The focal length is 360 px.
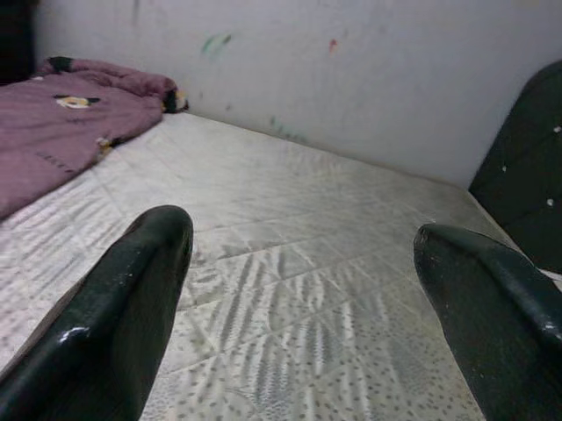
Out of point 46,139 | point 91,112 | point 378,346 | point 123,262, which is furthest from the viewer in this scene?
point 91,112

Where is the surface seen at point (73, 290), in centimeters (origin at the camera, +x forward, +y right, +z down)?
(6.4, -3.8, 1.5)

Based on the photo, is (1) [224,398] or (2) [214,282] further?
(2) [214,282]

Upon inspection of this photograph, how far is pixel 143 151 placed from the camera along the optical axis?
3.400 ft

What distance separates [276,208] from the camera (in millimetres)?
939

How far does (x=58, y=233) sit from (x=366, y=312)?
59.2cm

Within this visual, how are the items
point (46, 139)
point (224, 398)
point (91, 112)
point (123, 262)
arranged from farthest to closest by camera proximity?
point (91, 112), point (46, 139), point (224, 398), point (123, 262)

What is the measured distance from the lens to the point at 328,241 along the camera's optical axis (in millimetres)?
861

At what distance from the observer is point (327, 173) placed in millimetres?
1256

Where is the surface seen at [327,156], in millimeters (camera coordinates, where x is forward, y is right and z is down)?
(1403, 173, -205)

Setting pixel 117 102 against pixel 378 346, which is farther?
pixel 117 102

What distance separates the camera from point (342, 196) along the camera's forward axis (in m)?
1.107

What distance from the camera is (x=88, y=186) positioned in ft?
2.665

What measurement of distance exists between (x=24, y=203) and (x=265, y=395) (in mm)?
591

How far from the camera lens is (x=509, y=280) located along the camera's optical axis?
67 millimetres

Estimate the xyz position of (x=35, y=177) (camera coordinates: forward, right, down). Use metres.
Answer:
(0.753, -0.523, -0.066)

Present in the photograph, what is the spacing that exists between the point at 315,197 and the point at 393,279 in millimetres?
355

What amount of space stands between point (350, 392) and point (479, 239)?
50.8cm

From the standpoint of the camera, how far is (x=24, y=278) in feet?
1.800

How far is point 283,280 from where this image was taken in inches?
27.42

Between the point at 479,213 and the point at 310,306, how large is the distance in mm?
913

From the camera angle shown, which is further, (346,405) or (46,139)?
(46,139)

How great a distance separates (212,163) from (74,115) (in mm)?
434
